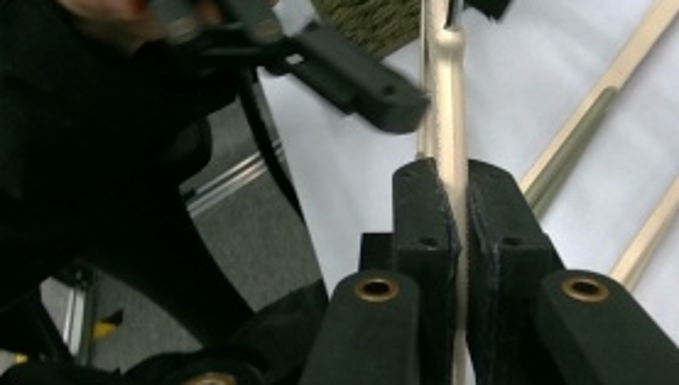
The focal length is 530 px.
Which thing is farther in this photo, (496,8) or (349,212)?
(349,212)

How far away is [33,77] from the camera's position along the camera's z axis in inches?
9.46

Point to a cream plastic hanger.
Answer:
(447, 109)

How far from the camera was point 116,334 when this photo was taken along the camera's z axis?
152.1 cm

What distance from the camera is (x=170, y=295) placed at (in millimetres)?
490

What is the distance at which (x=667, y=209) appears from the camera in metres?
0.20

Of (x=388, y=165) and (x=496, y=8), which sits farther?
(x=388, y=165)

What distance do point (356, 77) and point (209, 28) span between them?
4.4 cm

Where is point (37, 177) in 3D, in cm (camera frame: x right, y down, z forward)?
(-14.5, -0.8, 27.5)

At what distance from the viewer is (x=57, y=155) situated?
0.883 ft

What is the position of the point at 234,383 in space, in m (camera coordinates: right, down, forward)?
(-0.012, 0.022, 0.063)

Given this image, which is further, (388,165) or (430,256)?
(388,165)

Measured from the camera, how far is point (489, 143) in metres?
0.27

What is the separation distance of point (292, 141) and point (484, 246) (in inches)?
10.96

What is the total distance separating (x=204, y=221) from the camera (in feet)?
5.46

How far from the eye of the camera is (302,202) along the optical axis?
1.029ft

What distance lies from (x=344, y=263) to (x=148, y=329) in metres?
1.33

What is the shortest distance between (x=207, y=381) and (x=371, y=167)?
243 mm
